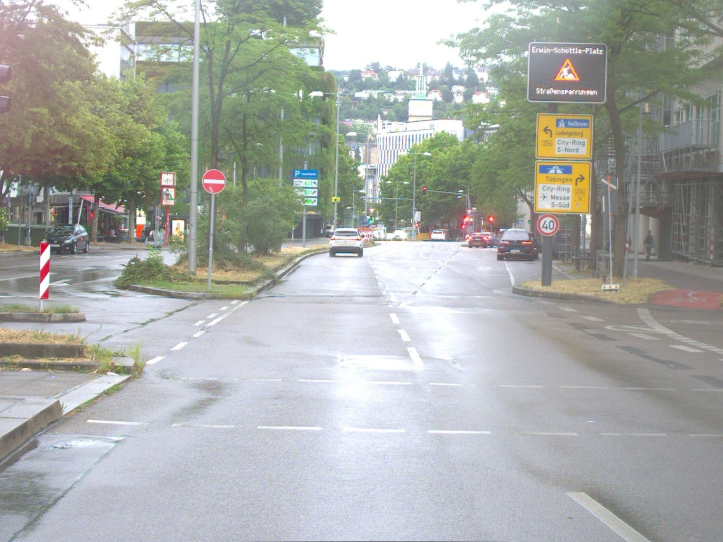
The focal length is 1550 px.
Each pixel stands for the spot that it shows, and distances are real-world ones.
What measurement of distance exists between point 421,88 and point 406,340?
19.1 m

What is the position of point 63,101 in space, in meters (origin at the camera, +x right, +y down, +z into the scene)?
(-13.78, -7.78, 71.48)

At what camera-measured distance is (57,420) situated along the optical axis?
1203 centimetres

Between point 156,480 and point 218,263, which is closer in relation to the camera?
point 156,480

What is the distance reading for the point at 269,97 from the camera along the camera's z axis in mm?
57211

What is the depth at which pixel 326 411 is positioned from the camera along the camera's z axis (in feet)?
45.6

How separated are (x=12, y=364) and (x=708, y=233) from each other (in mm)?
60400

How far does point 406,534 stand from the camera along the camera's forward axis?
824 cm

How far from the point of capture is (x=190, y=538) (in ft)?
26.6

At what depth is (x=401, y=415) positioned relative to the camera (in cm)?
1378

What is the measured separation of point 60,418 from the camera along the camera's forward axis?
12.1 metres

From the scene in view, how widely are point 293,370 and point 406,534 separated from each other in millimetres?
9767

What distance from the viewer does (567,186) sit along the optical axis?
41.7 m

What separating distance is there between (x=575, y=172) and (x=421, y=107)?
14.8ft

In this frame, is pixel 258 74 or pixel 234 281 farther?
pixel 258 74

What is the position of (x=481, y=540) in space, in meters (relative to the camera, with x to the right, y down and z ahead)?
(0.64, 1.42, 8.20)

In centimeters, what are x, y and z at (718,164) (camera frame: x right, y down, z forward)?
(1655, -491, 7176)

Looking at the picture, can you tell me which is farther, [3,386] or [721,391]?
[721,391]

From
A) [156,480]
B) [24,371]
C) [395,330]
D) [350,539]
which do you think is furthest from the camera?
[395,330]

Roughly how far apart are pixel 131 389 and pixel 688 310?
21559mm

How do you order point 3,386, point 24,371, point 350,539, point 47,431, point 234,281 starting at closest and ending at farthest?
1. point 350,539
2. point 47,431
3. point 3,386
4. point 24,371
5. point 234,281

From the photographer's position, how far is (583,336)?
85.1 ft

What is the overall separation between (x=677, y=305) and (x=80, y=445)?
2701 cm
